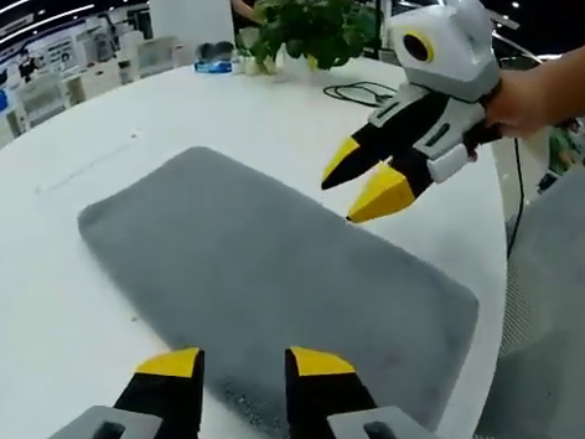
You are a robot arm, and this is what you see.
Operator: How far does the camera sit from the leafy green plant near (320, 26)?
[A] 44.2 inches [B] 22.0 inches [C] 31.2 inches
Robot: [B] 22.0 inches
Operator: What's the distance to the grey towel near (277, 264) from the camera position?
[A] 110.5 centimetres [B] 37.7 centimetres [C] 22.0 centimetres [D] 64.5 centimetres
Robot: [C] 22.0 centimetres
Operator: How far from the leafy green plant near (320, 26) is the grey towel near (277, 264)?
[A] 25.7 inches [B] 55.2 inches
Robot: [A] 25.7 inches
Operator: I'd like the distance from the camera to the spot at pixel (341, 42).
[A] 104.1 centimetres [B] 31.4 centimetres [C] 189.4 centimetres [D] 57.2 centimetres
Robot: [D] 57.2 centimetres
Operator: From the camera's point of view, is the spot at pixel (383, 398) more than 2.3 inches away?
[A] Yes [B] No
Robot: [A] Yes
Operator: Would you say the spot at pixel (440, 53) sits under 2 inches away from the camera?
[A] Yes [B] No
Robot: [B] No
